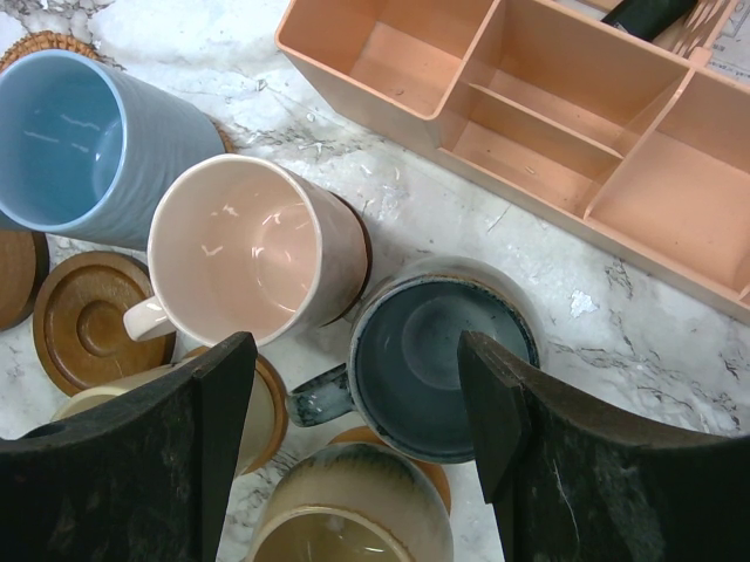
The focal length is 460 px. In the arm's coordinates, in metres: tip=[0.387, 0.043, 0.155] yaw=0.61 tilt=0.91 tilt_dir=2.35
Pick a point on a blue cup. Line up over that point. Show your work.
Blue cup: pixel (95, 141)
Going straight down, the gripper lands at: (393, 322)
Error right in the picture ≈ -0.203 m
Error up in the picture ≈ 0.113 m
Picture right, in the arm's axes = (cos(yaw), sin(yaw)) = (cos(0.61), sin(0.61)) = (0.820, 0.573)
Picture up, in the arm's axes = (-sin(yaw), cos(yaw)) = (-0.573, 0.820)
Move = error right · picture right + error up · picture up = -0.203 · (0.820, 0.573) + 0.113 · (-0.573, 0.820) = (-0.231, -0.024) m
Goal = tip + move = (0.387, 0.043) + (-0.231, -0.024) = (0.156, 0.019) m
Distance to move = √((-0.231)² + (-0.024)²) = 0.232 m
Lined up to begin with (within 0.02 m)? 0.232 ≥ 0.02, so no
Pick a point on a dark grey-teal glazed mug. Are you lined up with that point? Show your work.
Dark grey-teal glazed mug: pixel (400, 374)
Going straight down, the gripper lands at: (393, 322)
Error right in the picture ≈ 0.001 m
Error up in the picture ≈ -0.029 m
Picture right, in the arm's axes = (cos(yaw), sin(yaw)) = (cos(0.61), sin(0.61)) = (0.820, 0.573)
Picture up, in the arm's axes = (-sin(yaw), cos(yaw)) = (-0.573, 0.820)
Move = error right · picture right + error up · picture up = 0.001 · (0.820, 0.573) + (-0.029) · (-0.573, 0.820) = (0.017, -0.023) m
Goal = tip + move = (0.387, 0.043) + (0.017, -0.023) = (0.404, 0.020) m
Distance to move = √(0.017² + (-0.023)²) = 0.029 m
Lined up (within 0.02 m)? 0.029 ≥ 0.02, so no
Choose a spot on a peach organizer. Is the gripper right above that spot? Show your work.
Peach organizer: pixel (602, 129)
Going straight down, the gripper lands at: (393, 322)
Error right in the picture ≈ 0.109 m
Error up in the picture ≈ 0.103 m
Picture right, in the arm's axes = (cos(yaw), sin(yaw)) = (cos(0.61), sin(0.61)) = (0.820, 0.573)
Picture up, in the arm's axes = (-sin(yaw), cos(yaw)) = (-0.573, 0.820)
Move = error right · picture right + error up · picture up = 0.109 · (0.820, 0.573) + 0.103 · (-0.573, 0.820) = (0.030, 0.147) m
Goal = tip + move = (0.387, 0.043) + (0.030, 0.147) = (0.417, 0.190) m
Distance to move = √(0.030² + 0.147²) = 0.150 m
Lined up (within 0.02 m)? 0.150 ≥ 0.02, so no
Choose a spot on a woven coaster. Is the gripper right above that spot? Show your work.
Woven coaster: pixel (45, 40)
Going straight down, the gripper lands at: (393, 322)
Error right in the picture ≈ -0.261 m
Error up in the picture ≈ 0.194 m
Picture right, in the arm's axes = (cos(yaw), sin(yaw)) = (cos(0.61), sin(0.61)) = (0.820, 0.573)
Picture up, in the arm's axes = (-sin(yaw), cos(yaw)) = (-0.573, 0.820)
Move = error right · picture right + error up · picture up = -0.261 · (0.820, 0.573) + 0.194 · (-0.573, 0.820) = (-0.325, 0.010) m
Goal = tip + move = (0.387, 0.043) + (-0.325, 0.010) = (0.062, 0.053) m
Distance to move = √((-0.325)² + 0.010²) = 0.325 m
Lined up (within 0.02 m)? 0.325 ≥ 0.02, so no
